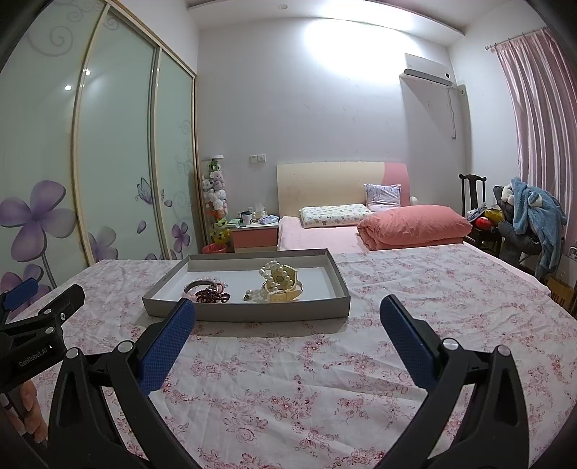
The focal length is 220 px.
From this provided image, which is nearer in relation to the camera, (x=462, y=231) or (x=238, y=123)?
(x=462, y=231)

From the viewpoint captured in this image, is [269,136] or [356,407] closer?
[356,407]

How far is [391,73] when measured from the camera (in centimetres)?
196.3

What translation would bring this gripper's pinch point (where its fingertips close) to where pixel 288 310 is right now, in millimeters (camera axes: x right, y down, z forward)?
(-1, 66, 159)

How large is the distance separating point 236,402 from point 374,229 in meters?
1.278

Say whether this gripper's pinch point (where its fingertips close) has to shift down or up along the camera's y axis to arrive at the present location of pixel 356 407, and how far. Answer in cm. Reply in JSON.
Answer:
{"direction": "down", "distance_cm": 12.2}

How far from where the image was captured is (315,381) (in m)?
0.190

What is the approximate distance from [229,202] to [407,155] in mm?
2117

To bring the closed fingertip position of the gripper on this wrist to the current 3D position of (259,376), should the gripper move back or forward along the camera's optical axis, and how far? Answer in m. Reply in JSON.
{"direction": "forward", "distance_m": 0.072}

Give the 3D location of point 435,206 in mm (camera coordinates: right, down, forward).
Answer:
(1008, -190, 1284)

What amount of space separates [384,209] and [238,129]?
1716mm

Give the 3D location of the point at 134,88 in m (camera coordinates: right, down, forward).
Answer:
(-1.083, -1.031, 1.026)

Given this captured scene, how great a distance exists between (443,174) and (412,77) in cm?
131.2

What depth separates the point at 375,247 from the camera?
1296mm

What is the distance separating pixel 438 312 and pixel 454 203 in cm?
292.1

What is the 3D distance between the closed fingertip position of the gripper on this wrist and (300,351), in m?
0.149

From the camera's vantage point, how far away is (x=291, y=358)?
22.8cm

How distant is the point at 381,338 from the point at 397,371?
0.192 ft

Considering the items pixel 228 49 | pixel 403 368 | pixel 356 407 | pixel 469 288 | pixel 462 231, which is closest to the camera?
pixel 356 407

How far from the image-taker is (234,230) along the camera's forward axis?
207.6cm

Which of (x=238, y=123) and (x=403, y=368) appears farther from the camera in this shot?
(x=238, y=123)

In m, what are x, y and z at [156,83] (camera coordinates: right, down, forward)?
(-1.044, -1.191, 1.225)

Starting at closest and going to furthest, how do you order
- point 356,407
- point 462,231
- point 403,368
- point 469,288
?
point 356,407 < point 403,368 < point 469,288 < point 462,231

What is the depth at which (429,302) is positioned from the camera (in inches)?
11.55

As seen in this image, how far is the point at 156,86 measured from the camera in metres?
1.236

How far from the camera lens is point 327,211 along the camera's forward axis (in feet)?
6.769

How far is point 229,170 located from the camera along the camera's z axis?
2.268 metres
